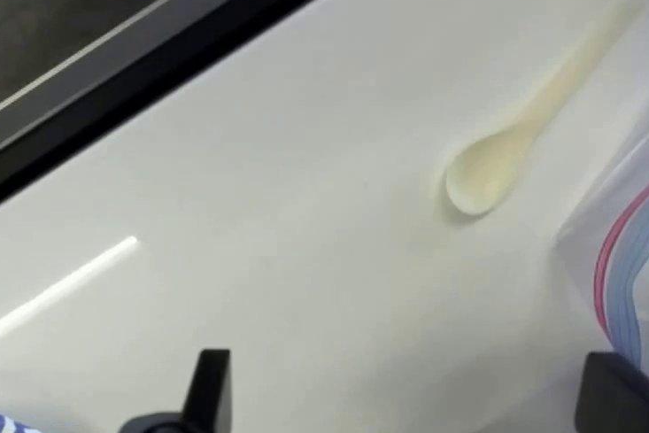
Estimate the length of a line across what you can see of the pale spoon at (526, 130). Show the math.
True size ≈ 12.5 cm
Edge pixels: (452, 205), (621, 36)
Apparent size = sqrt((621 - 452)^2 + (205 - 36)^2) = 239 px
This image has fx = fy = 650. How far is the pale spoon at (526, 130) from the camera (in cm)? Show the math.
Distance = focal length * true size / apparent size = 650 * 12.5 / 239 = 34.0 cm
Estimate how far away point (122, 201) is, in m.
0.325
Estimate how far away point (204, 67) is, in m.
0.328
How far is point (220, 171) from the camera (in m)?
0.329
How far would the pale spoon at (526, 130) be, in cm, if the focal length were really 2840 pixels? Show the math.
Distance = focal length * true size / apparent size = 2840 * 12.5 / 239 = 148.5 cm
